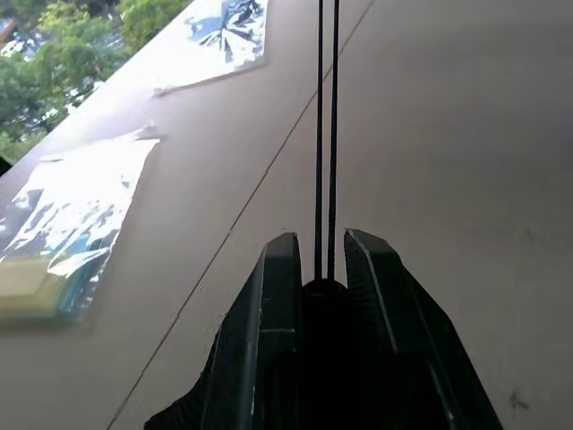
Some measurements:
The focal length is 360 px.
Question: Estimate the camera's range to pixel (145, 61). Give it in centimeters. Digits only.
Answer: 53.4

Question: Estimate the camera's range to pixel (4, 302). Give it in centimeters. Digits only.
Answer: 30.6

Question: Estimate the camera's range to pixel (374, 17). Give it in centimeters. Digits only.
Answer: 41.4

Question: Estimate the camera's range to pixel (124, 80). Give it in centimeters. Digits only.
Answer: 51.5

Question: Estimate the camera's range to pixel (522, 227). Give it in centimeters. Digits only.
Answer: 21.2

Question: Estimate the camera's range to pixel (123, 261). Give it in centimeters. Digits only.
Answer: 29.7

